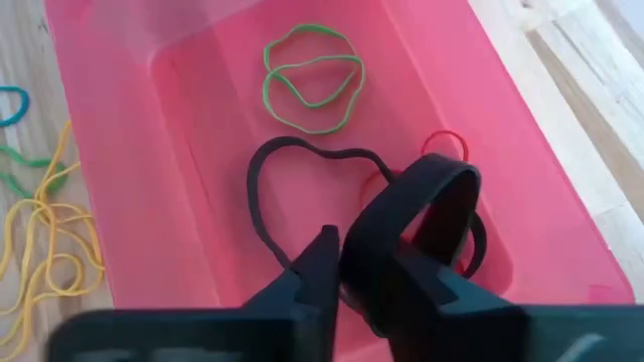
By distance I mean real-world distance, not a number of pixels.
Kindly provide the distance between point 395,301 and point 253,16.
8.5 in
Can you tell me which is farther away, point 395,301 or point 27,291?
point 27,291
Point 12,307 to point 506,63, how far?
13.8 in
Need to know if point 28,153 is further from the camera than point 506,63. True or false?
true
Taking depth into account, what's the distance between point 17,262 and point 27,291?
0.9 in
